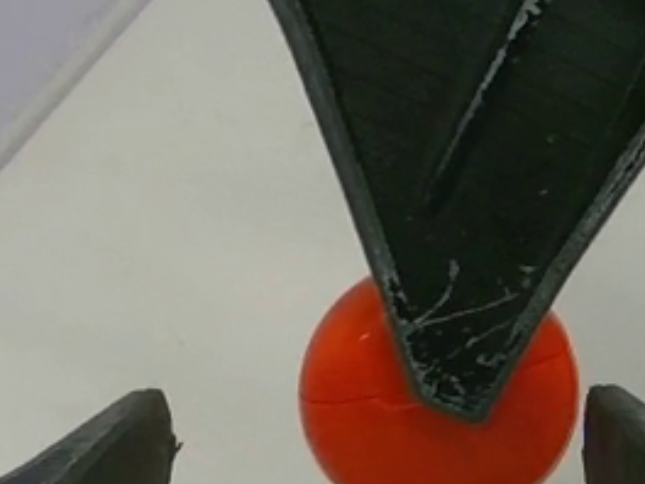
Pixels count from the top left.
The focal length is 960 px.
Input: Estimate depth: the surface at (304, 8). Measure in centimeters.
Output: 13 cm
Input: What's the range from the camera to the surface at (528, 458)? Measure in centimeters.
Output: 16 cm
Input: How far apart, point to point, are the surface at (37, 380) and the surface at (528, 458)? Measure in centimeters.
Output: 44 cm
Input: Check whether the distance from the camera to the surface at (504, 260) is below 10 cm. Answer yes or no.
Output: no
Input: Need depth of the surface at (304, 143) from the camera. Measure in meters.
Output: 0.60 m
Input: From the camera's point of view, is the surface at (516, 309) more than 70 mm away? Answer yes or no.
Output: yes
